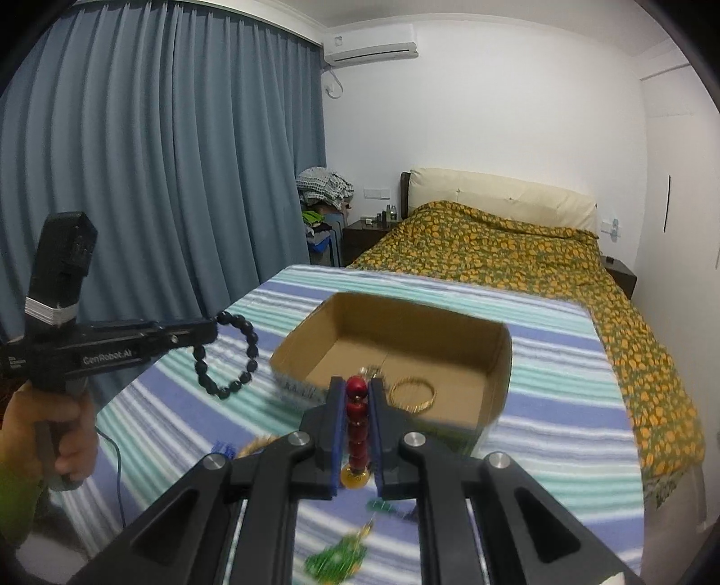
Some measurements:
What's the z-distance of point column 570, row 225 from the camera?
1.60 m

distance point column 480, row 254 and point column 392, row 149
1.25 m

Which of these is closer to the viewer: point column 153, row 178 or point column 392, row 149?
point column 153, row 178

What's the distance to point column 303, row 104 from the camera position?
1.91 m

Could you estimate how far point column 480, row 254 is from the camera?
1.64 m

